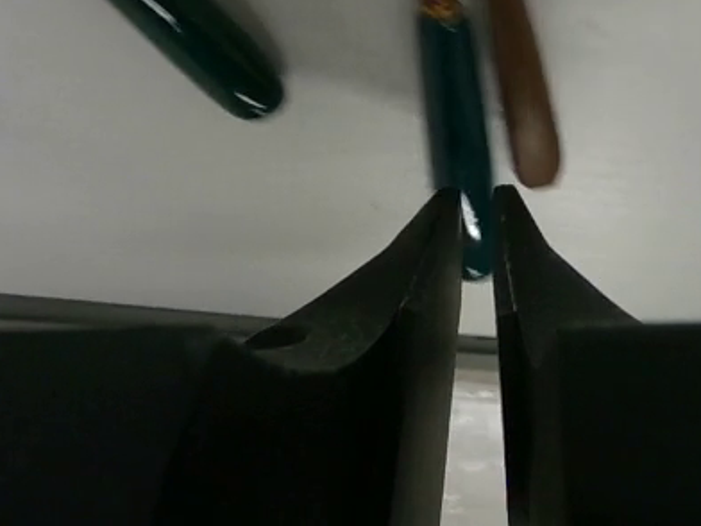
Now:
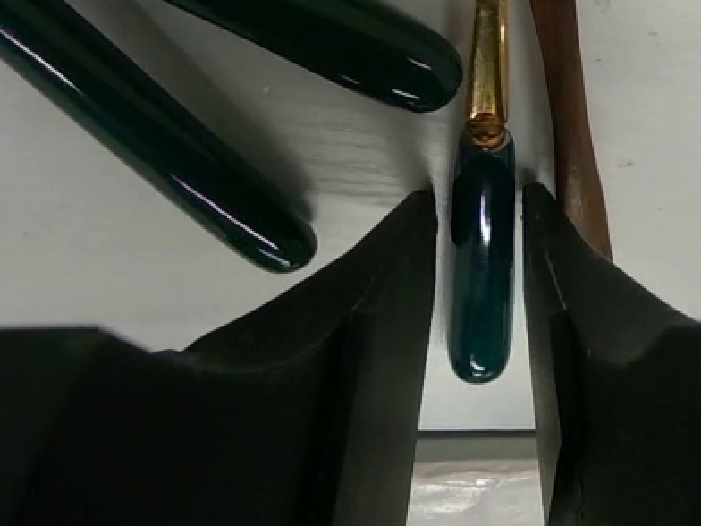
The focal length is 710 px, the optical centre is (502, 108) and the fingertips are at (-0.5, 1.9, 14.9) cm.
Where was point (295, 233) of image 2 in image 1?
[266, 76]
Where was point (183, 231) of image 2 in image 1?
[159, 78]
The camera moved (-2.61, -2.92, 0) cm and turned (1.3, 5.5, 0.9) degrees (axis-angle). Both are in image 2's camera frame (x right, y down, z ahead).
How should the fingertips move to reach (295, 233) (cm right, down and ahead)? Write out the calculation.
In image 1: (266, 76)
Lens distortion: small
Without the rotation = (266, 76) rotated by (-1.3, -5.5, -0.9) degrees = (187, 96)
Shift in y = 96 - 233 = -137 px
Pixels from centre = 96 - 108 = -12 px
Depth = (focal length * move down - pixels from centre * move ahead) / shift = (710 * (-2.92) - (-12) * 0) / (-137) = (-2073.2 - 0) / (-137) = -2073.2 / (-137) = 15.1 cm
Right of the camera = (x - centre x) * depth / focal length = (295 - 502) * 15.1 / 710 = -4.4 cm
Down from the camera = (y - centre y) * depth / focal length = (233 - 108) * 15.1 / 710 = 2.7 cm
Offset = (right, down, depth) - fingertips = (-4.4, 2.7, 15.1) - (-0.5, 1.9, 14.9) = (-3.9, 0.8, 0.2) cm
Would the fingertips close on that exact spot? maybe
